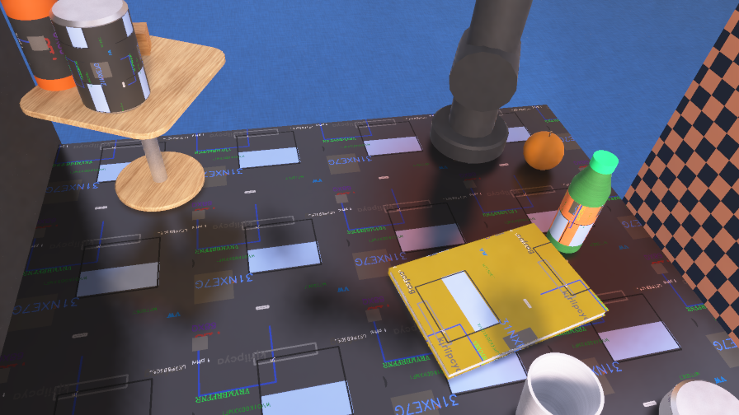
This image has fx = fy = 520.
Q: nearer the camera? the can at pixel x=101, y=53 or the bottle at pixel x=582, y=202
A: can
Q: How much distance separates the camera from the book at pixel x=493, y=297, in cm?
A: 64.9
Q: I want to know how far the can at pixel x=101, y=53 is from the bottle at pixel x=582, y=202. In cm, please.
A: 57.9
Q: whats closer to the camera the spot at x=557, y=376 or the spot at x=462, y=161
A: spot at x=557, y=376
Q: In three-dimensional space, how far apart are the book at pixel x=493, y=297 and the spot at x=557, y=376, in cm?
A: 13.3
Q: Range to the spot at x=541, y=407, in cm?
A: 48.1
